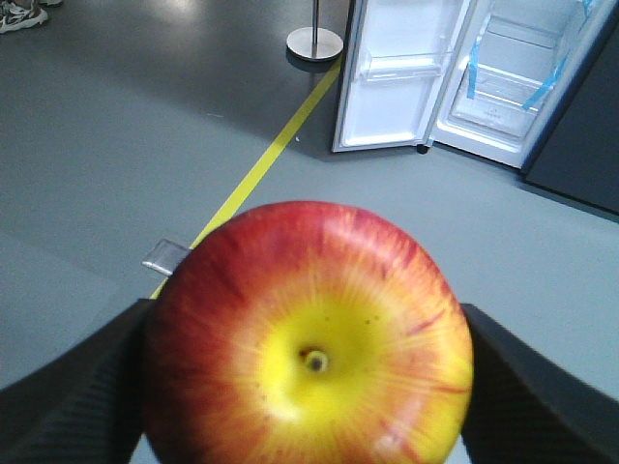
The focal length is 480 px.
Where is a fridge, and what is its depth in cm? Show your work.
Pixel: (471, 76)
Endpoints: (343, 64), (570, 84)
Span in the image = sqrt((570 - 343)^2 + (84 - 64)^2) = 228 px
Real span: about 74.7 cm
Distance = focal length * real span / span in the image = 480 * 74.7 / 228 = 157.3 cm
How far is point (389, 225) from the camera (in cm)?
11.2
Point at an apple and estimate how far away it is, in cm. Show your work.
Pixel: (308, 338)
Endpoints: (145, 332), (468, 332)
Span in the image = 468 - 145 = 323 px
Real span: about 7.0 cm
Distance = focal length * real span / span in the image = 480 * 7.0 / 323 = 10.4 cm
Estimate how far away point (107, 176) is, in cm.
172.7
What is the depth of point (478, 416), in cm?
10.4
